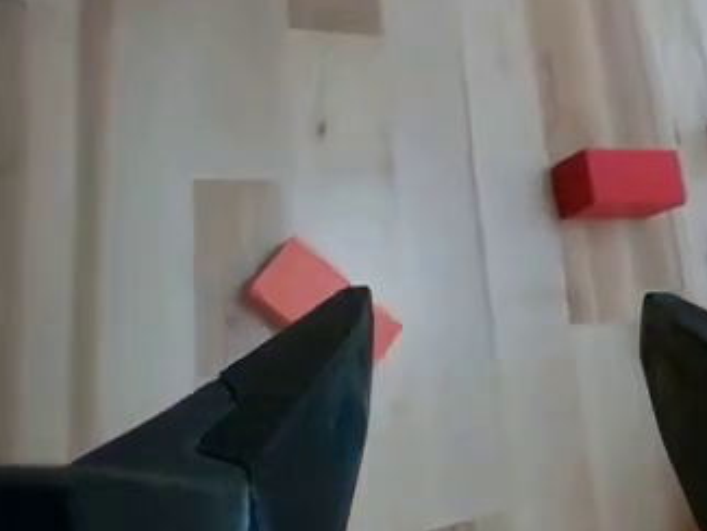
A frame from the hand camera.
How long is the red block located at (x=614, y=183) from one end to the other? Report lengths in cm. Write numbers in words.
Seven centimetres.
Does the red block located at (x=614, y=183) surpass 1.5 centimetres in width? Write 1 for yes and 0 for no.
1
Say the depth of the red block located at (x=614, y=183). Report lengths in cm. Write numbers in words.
Thirty-five centimetres.
